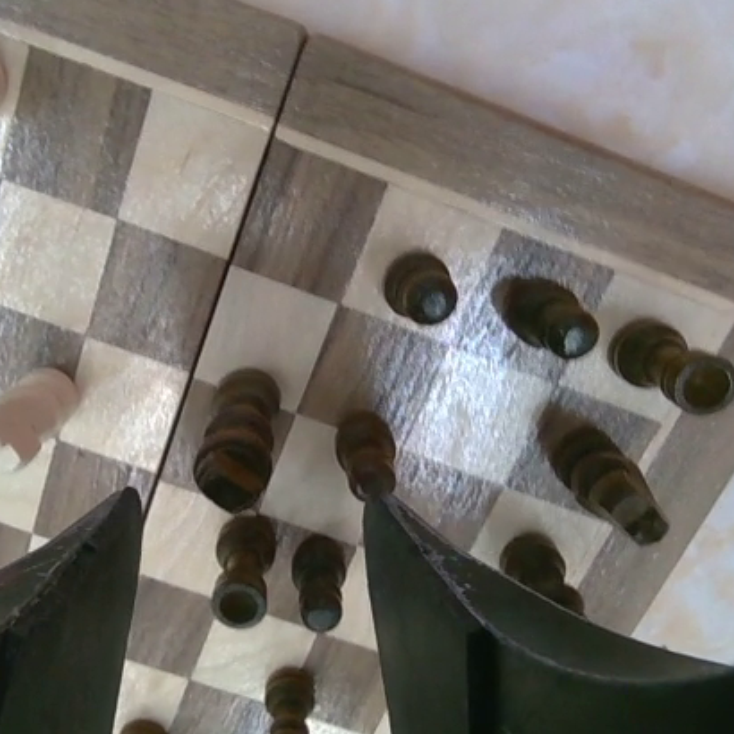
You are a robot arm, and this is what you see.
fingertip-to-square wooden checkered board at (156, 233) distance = 7.2 centimetres
